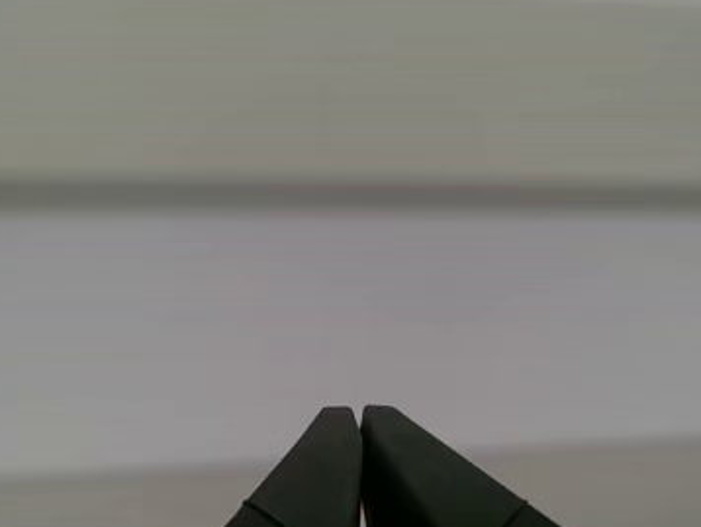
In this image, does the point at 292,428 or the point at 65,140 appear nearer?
the point at 65,140

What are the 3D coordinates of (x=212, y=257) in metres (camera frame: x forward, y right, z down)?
(0.504, -0.092, -0.004)

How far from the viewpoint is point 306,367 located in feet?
1.856

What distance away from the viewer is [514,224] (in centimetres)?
55.5

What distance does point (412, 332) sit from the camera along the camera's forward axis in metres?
0.575

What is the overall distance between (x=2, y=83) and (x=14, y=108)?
1.5 centimetres

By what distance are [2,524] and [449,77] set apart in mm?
421

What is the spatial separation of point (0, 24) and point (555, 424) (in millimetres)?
515

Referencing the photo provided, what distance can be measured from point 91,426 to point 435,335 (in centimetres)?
26.4

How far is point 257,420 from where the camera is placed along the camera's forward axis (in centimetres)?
58.0

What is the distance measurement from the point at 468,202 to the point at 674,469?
1.057 feet

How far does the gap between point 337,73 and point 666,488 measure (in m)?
0.448

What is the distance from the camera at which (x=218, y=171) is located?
0.461 metres

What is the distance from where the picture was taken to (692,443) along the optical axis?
70.8cm

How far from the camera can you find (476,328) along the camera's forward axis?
0.592 metres

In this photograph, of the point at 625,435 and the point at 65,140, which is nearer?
the point at 65,140

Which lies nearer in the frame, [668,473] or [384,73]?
[384,73]

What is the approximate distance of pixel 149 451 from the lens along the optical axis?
0.570 metres

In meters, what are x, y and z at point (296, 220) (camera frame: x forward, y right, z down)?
(0.507, -0.036, -0.028)

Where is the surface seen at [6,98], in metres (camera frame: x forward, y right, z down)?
(0.408, -0.187, -0.090)

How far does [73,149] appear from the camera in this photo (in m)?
0.432
